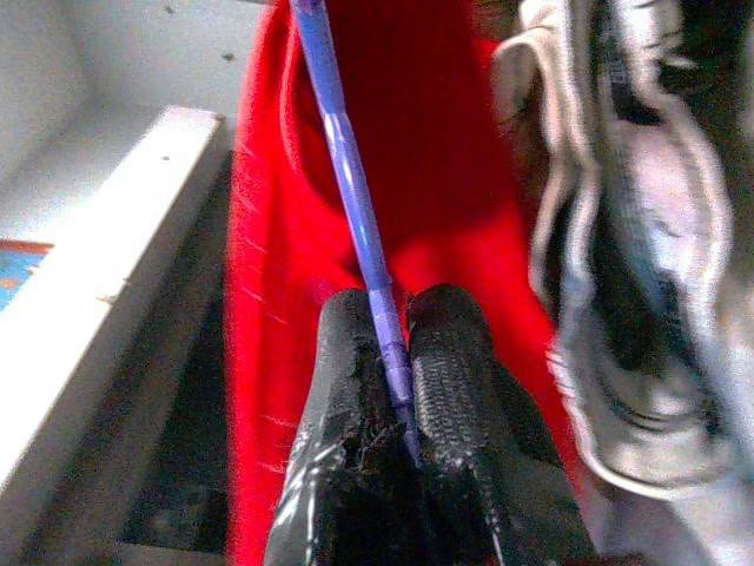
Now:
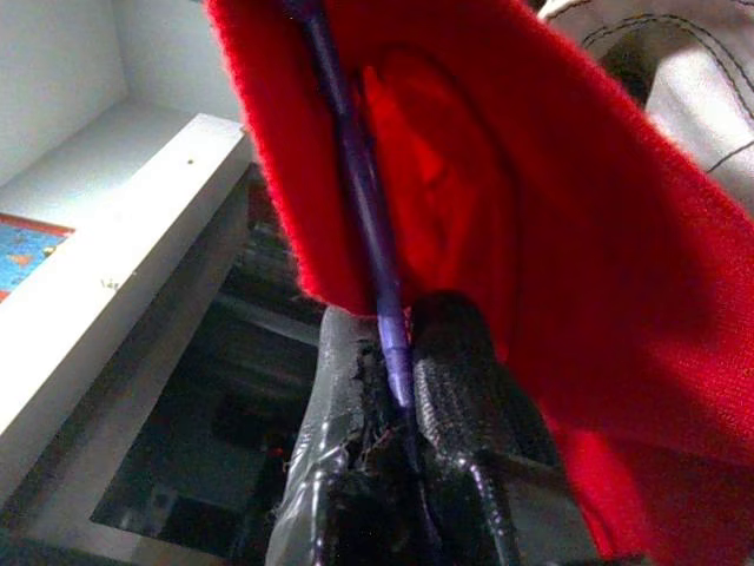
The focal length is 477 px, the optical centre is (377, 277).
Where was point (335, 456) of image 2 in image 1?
on the gripper
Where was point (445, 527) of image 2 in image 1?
on the gripper
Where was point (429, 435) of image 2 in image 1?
on the gripper
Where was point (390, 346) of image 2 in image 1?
moved
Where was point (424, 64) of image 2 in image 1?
moved
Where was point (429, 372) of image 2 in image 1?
on the gripper
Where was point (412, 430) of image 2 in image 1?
on the gripper
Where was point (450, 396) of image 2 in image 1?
on the gripper
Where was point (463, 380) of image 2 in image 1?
on the gripper
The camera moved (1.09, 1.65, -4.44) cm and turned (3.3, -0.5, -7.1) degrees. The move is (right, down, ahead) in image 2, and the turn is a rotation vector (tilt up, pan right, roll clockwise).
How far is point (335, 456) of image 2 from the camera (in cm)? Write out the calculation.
Same point in image 1: it moves with the camera, so can't triangulate
Estimated depth ≈ 5.9 cm
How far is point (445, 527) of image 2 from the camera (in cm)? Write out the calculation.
Same point in image 1: it moves with the camera, so can't triangulate
Estimated depth ≈ 5.8 cm
